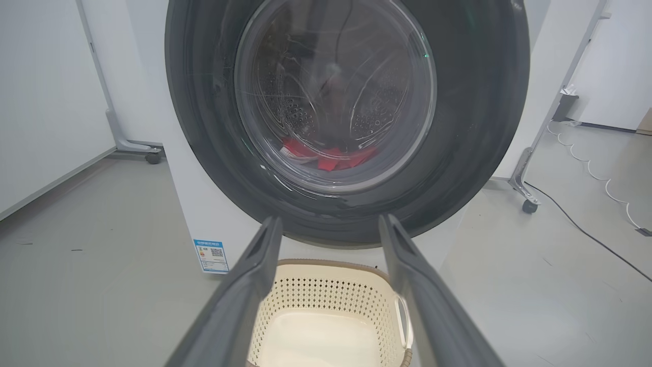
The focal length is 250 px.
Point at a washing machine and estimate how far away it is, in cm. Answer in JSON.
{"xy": [340, 102], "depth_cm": 41.4}
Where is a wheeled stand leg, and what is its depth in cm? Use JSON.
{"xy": [533, 203], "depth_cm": 91.7}
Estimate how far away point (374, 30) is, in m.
0.34
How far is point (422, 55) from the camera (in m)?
0.33
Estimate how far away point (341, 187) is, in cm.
40.9
